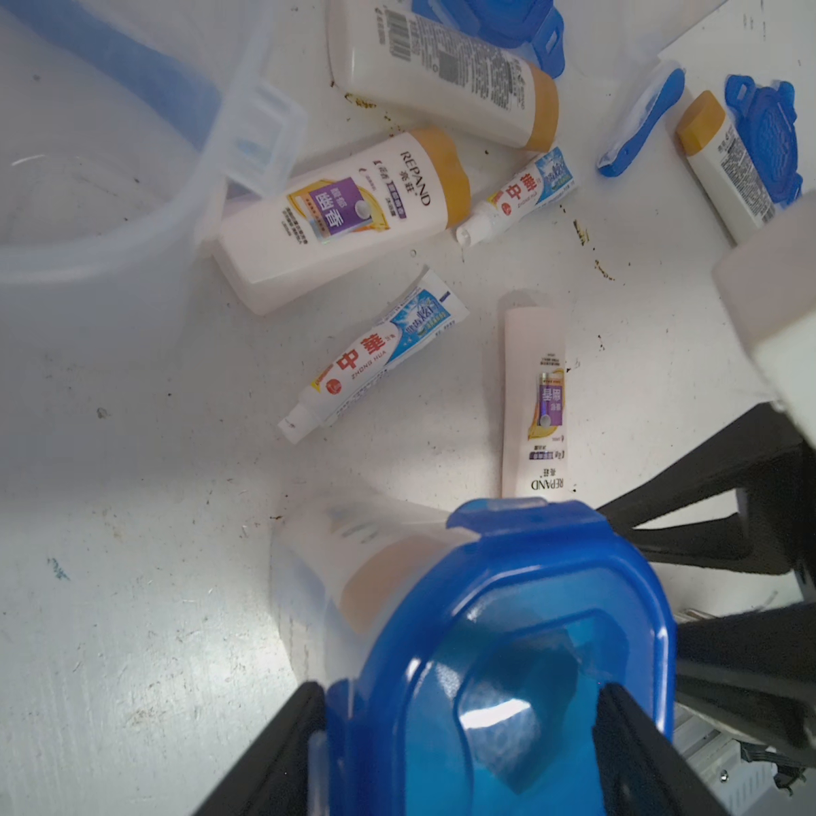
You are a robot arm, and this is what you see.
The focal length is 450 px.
how far left-right is the blue toothbrush at pixel (638, 124) relative to the hand
Report lengths in inches. No need to be exact. 5 to the right
Does the lid at pixel (511, 636) lie on the left-hand or right-hand side of the gripper? right
up or down, end-effector frame, gripper line to the blue toothbrush at pixel (638, 124), how far
Report lengths in inches. No need to be exact. 5 up
